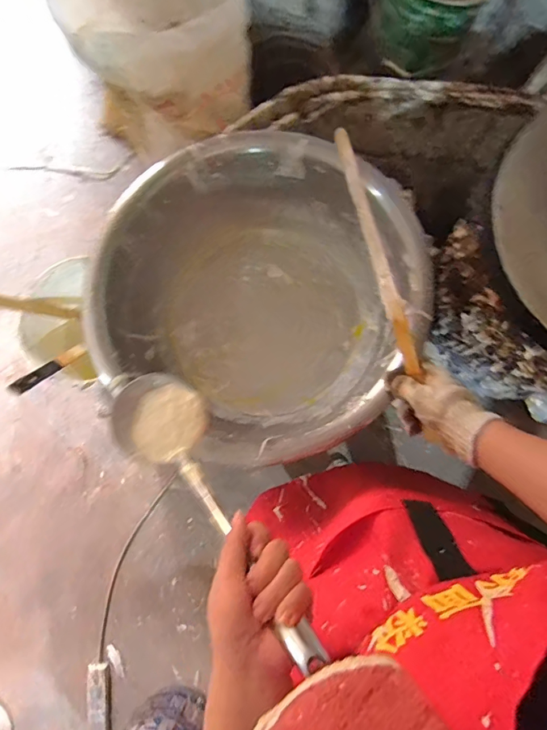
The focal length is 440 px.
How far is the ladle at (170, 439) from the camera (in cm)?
40.1
